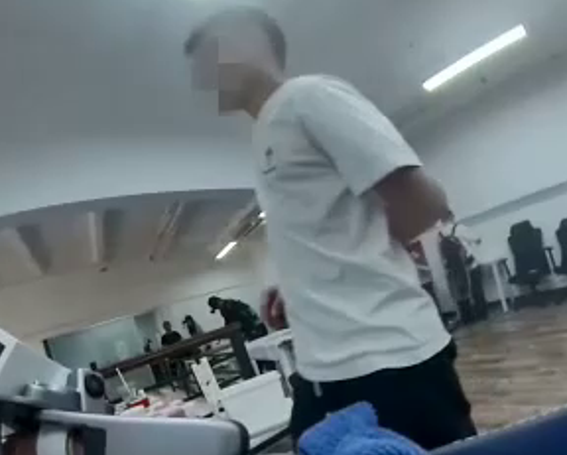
depth from camera for pixel (87, 174)

The depth is 7.0 feet.

What's the depth of pixel (477, 127) in this frame?

The depth is 12.3 feet.

distance from camera to pixel (184, 197)?

It's roughly 8.6 feet from the lens.

How far away does pixel (475, 308) sit from the point where this was shot?

10.8 feet or so.

What's the distance to pixel (499, 387) from the camera position?

Depth: 4.8 feet.

Is it more than 7 feet from the camera to pixel (339, 69)? Write 1 for yes and 0 for no.

1

I need to know: is pixel (365, 140) over 2 feet from the camera? Write 1 for yes and 0 for no.

0

